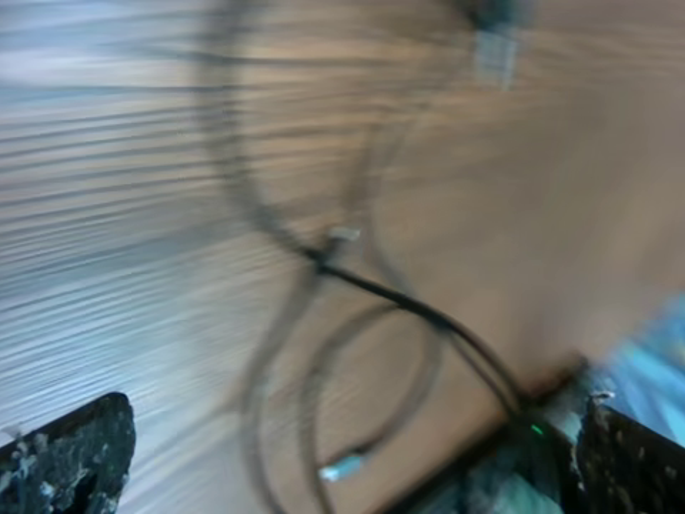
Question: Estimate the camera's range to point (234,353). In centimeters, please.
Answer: 24.3 centimeters

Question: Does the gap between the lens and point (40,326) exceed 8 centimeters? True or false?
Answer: true

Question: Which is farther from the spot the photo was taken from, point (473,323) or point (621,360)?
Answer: point (621,360)

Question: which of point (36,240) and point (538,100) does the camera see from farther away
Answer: point (538,100)

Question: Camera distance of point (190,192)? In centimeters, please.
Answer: 19.8 centimeters

